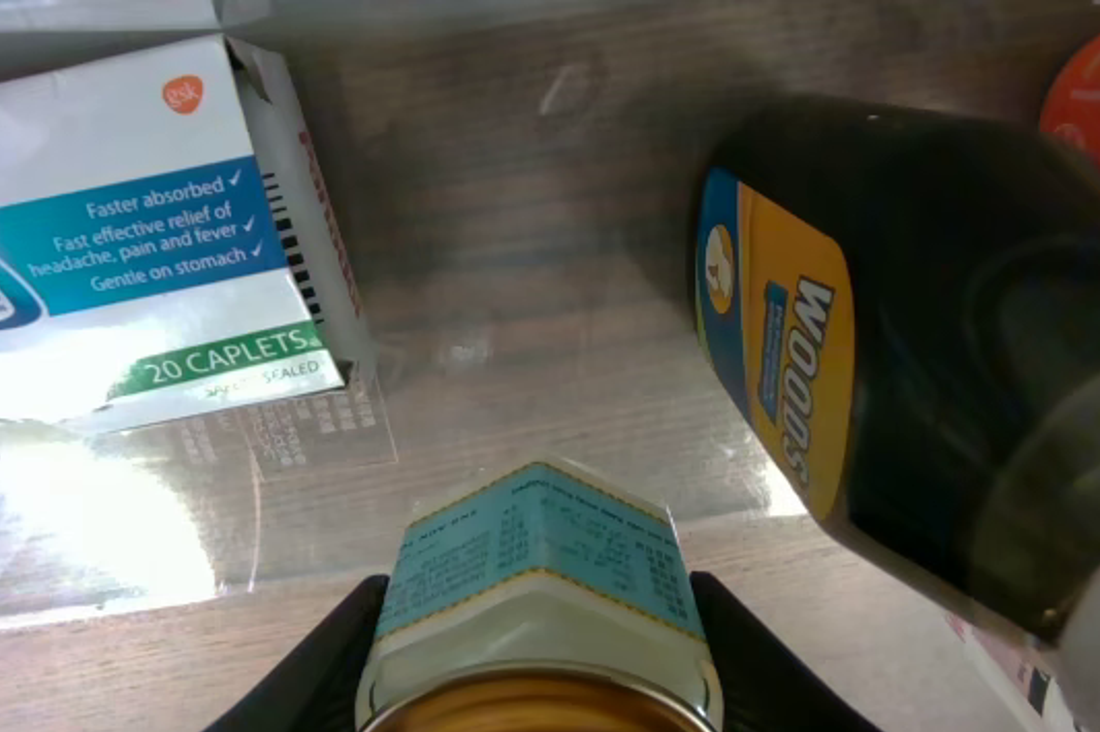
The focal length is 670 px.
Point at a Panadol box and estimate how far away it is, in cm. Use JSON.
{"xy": [120, 295], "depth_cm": 8.8}
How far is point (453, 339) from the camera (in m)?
0.134
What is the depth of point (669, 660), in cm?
7.1
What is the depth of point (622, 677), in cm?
6.7
